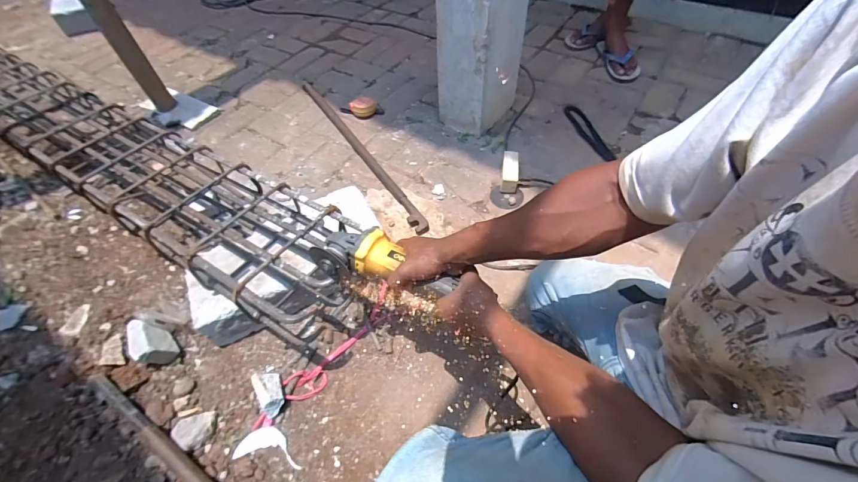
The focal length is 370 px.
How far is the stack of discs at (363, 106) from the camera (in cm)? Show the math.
Edge pixels: (349, 107), (377, 107)
Real size ≈ 9.8 cm
Apparent size = 377 − 349 = 28 px
Depth = focal length × real size / apparent size = 370 × 9.8 / 28 = 129.5 cm
